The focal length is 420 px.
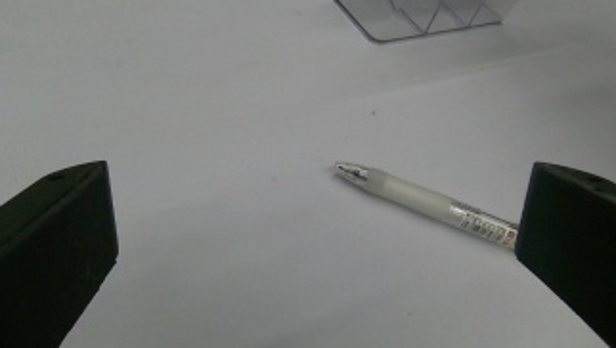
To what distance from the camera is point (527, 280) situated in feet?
0.61

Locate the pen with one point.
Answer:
[423, 201]

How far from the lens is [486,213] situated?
0.20 m

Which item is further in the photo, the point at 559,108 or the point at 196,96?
the point at 559,108

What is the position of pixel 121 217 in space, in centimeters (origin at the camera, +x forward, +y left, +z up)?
(16.2, 7.5, -1.7)

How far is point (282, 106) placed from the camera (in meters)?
0.22

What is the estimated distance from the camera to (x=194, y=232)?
0.17 metres

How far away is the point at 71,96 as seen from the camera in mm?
194

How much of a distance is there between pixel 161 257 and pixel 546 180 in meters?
0.13

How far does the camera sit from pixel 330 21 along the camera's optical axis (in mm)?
279

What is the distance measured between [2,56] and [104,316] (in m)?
0.15

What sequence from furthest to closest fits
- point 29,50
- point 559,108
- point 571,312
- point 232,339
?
point 559,108 → point 29,50 → point 571,312 → point 232,339

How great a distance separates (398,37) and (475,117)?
7.7 cm

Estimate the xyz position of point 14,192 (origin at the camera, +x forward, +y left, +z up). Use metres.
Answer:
(0.157, 0.116, -0.007)

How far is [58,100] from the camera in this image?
19.0cm

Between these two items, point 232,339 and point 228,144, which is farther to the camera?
point 228,144

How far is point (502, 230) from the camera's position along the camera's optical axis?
0.634 ft

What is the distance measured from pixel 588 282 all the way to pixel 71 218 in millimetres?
96
